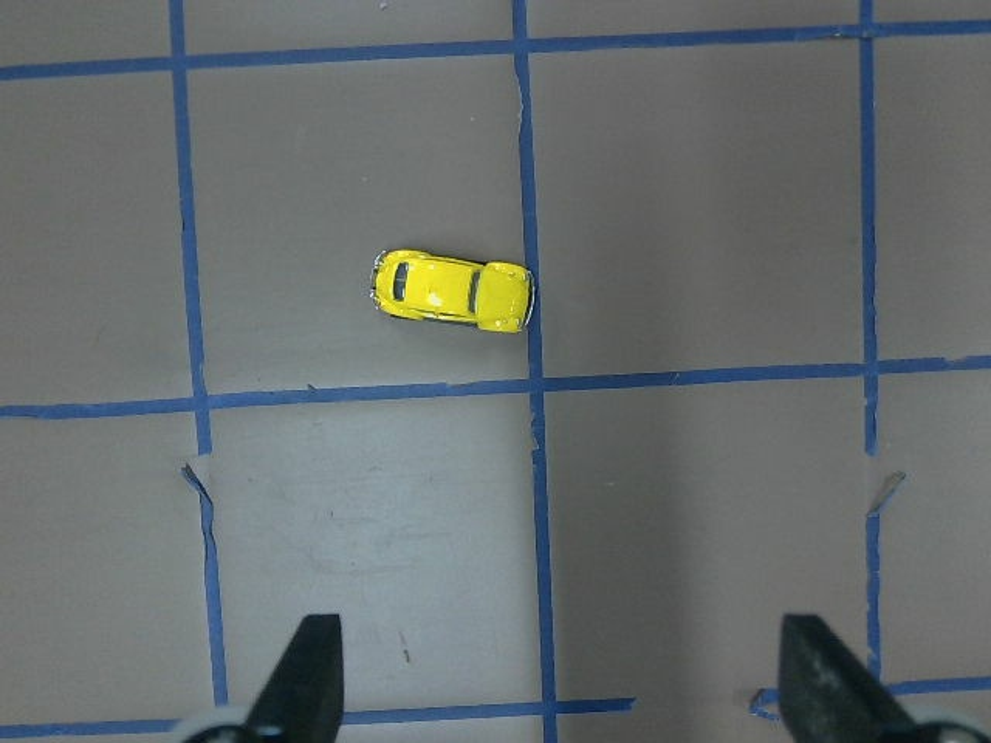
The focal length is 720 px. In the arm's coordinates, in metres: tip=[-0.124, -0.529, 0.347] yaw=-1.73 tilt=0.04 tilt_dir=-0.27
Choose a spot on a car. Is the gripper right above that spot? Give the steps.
Car: at (418, 285)
Spot straight below the gripper: (515, 422)
Error right in the picture ≈ -0.064 m
Error up in the picture ≈ 0.097 m
Picture right, in the arm's axes = (cos(yaw), sin(yaw)) = (cos(-1.73), sin(-1.73)) = (-0.159, -0.987)
Picture up, in the arm's axes = (-sin(yaw), cos(yaw)) = (0.987, -0.159)
Move = error right × picture right + error up × picture up = -0.064 × (-0.159, -0.987) + 0.097 × (0.987, -0.159) = (0.106, 0.048) m
New position = tip + move = (-0.124, -0.529) + (0.106, 0.048) = (-0.018, -0.481) m
Length of the move = √(0.106² + 0.048²) = 0.116 m
Lined up (within 0.02 m)? 0.116 ≥ 0.02, so no
